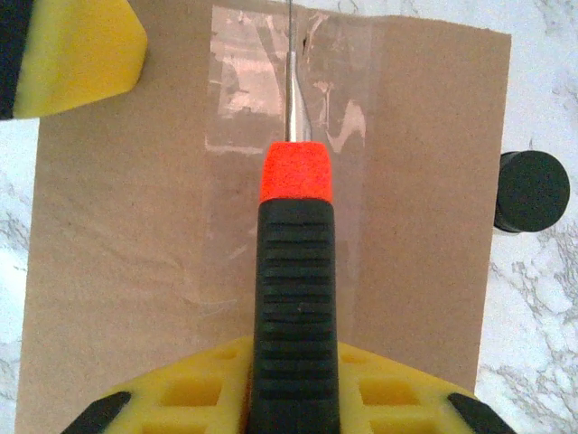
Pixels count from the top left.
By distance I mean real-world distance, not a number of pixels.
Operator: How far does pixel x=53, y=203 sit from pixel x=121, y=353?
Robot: Approximately 4.4 cm.
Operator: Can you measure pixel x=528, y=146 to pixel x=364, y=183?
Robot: Approximately 26.5 cm.
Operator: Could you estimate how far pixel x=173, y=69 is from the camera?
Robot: Approximately 9.6 cm.
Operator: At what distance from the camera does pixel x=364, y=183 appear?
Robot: Approximately 10.4 cm.
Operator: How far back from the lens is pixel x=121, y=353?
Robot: Approximately 9.7 cm.
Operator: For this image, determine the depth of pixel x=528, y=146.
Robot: Approximately 29.3 cm.
